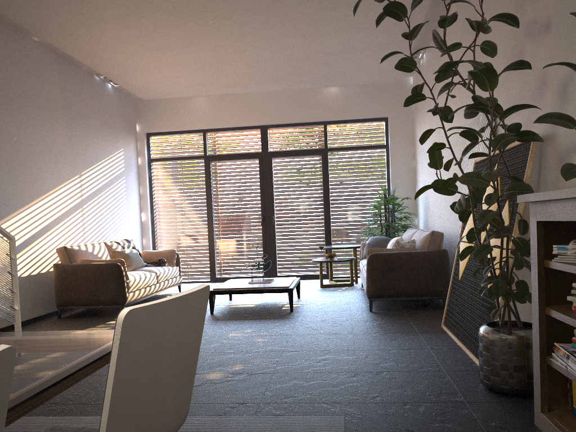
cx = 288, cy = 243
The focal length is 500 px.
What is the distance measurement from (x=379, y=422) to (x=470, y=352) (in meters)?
1.49

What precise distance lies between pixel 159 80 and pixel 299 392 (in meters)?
6.27

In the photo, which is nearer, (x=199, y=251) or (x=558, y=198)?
(x=558, y=198)

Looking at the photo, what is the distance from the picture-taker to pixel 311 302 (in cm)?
668

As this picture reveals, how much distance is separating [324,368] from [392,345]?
845 mm

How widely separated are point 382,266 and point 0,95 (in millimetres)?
4760

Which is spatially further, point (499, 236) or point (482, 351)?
point (499, 236)

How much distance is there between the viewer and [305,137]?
30.4 feet

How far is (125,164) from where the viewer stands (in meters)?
8.86

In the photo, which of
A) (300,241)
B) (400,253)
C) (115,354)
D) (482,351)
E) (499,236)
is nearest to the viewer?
(115,354)

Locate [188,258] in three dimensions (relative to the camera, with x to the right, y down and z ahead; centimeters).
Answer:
(-193, 29, 962)

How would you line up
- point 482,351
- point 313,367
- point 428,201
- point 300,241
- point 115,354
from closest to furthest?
point 115,354, point 482,351, point 313,367, point 428,201, point 300,241

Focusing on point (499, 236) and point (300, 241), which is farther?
point (300, 241)

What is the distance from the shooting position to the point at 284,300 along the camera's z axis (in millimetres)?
6978

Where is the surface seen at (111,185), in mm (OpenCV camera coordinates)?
(-2939, -968, 8301)

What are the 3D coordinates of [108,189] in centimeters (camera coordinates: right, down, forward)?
(-295, -88, 819)

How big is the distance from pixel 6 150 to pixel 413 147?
6379mm

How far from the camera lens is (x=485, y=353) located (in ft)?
9.93

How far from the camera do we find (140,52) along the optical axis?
21.6 feet

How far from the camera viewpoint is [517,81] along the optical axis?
12.3 feet

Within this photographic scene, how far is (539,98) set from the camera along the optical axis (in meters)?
3.37

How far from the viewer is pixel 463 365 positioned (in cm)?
359

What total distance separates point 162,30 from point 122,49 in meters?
0.87
